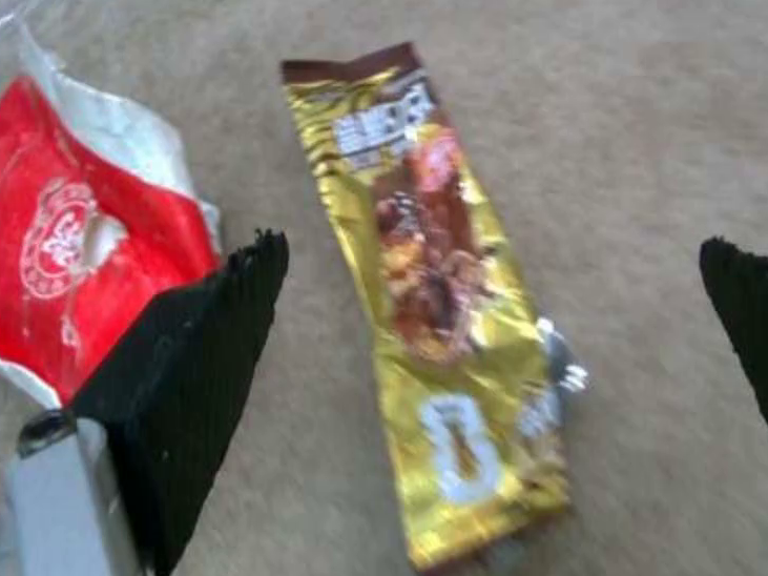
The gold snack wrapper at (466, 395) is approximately 6 cm in width.
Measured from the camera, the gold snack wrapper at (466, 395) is 17 cm away.
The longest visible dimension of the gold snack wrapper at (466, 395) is 19 cm.
